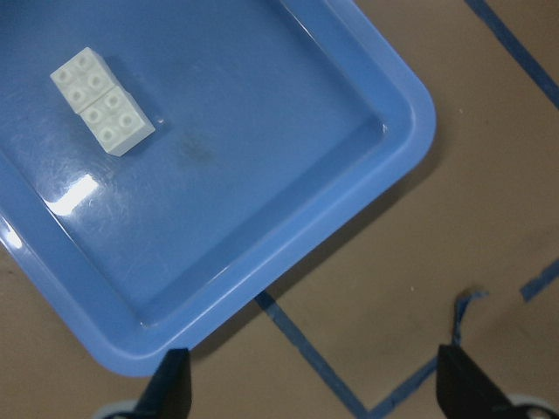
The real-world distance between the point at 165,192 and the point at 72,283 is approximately 0.085 m.
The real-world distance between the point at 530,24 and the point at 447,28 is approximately 0.055 m.
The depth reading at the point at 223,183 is 0.282 m.
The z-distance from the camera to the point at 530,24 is 0.270 m.
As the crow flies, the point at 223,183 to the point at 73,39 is 0.149 m.
